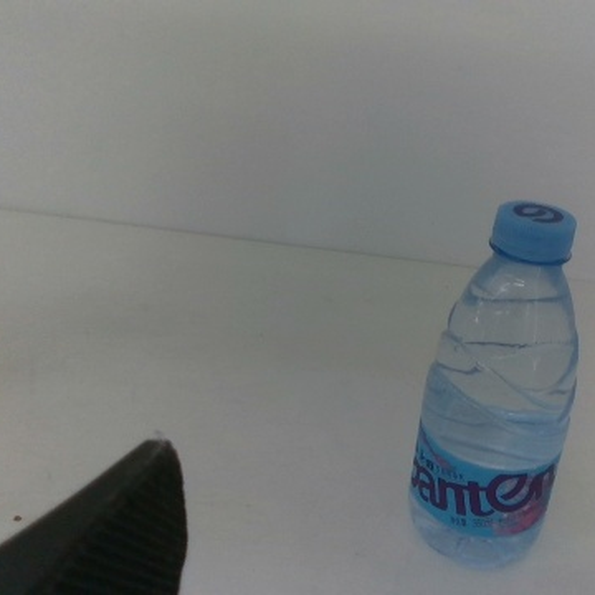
After rotating the image 180 degrees, would the bottle located at (499, 385) be shown lower than the round blue cap located at (533, 232)?
=> no
Would recording the width of the bottle located at (499, 385) in place of the width of the round blue cap located at (533, 232) underestimate or overestimate the true width of the round blue cap located at (533, 232)?
=> overestimate
If the camera pans left, does the round blue cap located at (533, 232) leave the frame later or earlier than whatever is at the centre right now?
=> earlier
